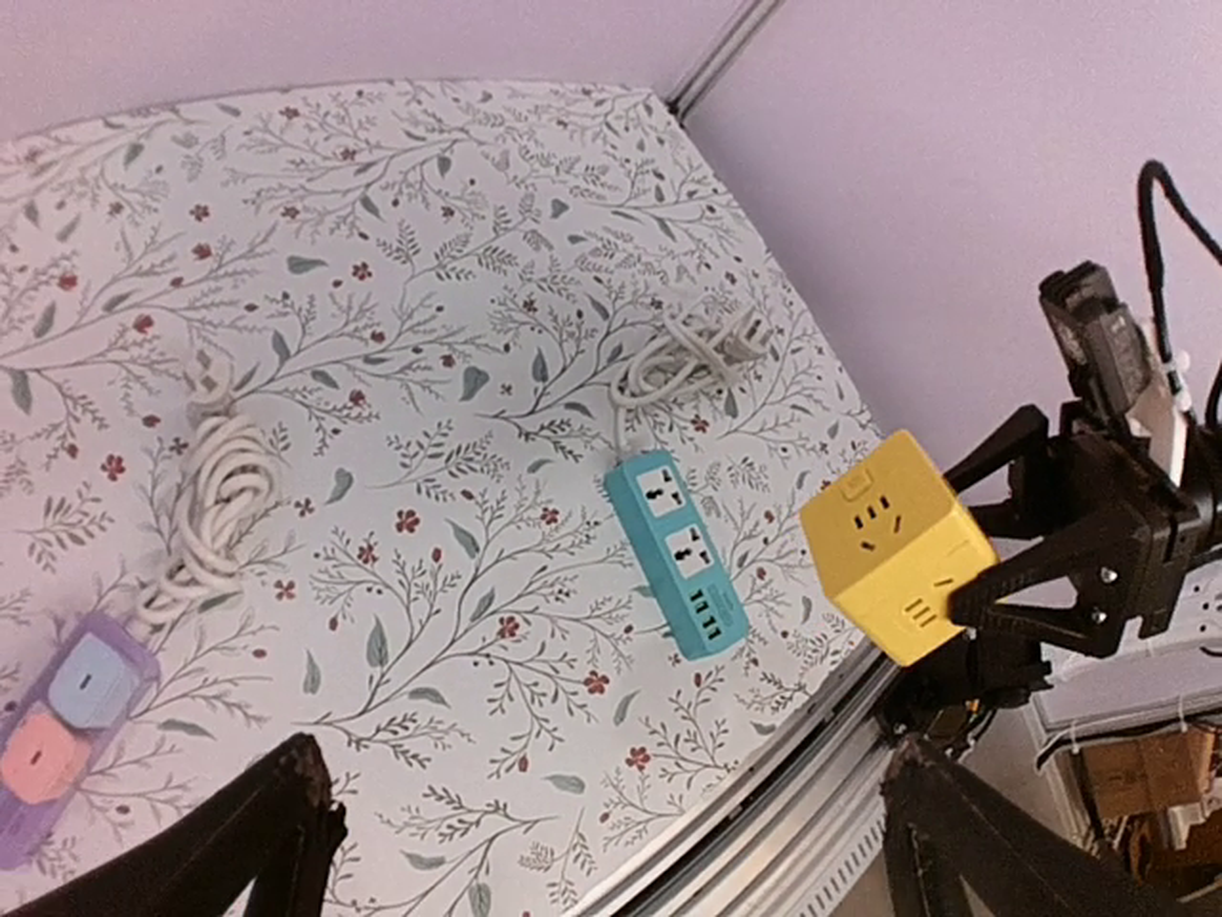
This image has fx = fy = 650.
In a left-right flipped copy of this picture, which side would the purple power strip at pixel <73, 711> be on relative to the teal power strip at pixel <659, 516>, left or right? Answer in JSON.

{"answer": "right"}

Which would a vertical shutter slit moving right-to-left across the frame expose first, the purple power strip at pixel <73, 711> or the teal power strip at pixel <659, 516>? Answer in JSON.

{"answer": "the teal power strip"}

